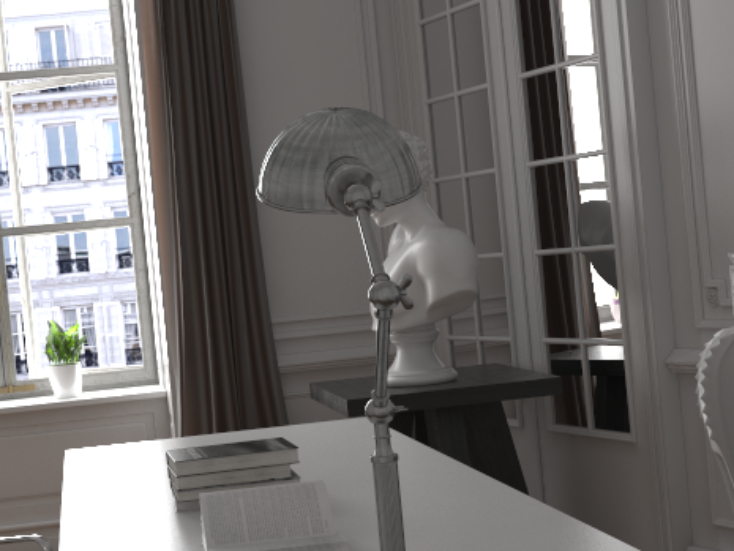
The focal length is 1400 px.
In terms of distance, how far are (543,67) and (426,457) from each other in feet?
7.53

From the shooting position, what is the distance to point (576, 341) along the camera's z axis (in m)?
5.15

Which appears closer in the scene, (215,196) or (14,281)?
(215,196)

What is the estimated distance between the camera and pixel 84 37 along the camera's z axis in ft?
30.8

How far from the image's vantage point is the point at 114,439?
6.29m

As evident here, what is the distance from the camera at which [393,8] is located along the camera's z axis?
608 centimetres

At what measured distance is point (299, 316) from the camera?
611 centimetres

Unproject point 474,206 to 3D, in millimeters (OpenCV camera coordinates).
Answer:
(430, -280, 5704)

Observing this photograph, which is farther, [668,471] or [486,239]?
[486,239]

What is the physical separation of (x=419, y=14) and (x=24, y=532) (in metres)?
2.88

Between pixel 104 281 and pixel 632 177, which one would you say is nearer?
pixel 632 177

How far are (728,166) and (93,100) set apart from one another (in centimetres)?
581

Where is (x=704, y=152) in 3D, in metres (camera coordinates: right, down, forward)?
(1.07, -0.39, 4.57)

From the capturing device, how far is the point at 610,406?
504cm

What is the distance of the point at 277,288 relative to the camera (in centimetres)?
609

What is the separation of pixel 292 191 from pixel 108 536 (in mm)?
1096

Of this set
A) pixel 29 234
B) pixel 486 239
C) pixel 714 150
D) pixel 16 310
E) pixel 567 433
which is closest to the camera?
pixel 714 150

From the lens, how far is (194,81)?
234 inches

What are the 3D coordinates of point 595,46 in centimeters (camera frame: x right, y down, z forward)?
(79, -79, 493)

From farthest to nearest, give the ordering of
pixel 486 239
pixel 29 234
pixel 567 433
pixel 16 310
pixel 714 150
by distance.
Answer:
1. pixel 16 310
2. pixel 29 234
3. pixel 486 239
4. pixel 567 433
5. pixel 714 150

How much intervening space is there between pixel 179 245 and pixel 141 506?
2990mm

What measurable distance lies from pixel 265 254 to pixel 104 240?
359cm

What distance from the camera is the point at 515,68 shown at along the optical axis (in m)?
5.33
